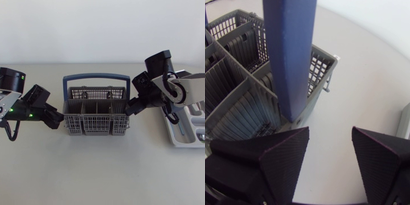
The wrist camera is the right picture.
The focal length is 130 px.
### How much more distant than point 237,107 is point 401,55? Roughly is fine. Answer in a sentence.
It's 271 millimetres deeper.

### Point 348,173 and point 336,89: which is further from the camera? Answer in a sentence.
Point 336,89 is further.

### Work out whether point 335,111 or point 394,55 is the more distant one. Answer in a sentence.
That would be point 394,55.

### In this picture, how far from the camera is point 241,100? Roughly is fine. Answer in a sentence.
Its depth is about 122 millimetres.

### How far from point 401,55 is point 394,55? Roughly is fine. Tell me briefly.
About 60 millimetres apart.

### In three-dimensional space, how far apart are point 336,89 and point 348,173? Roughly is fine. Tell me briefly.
About 167 millimetres.

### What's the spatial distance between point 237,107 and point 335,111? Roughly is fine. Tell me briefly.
Looks like 172 millimetres.

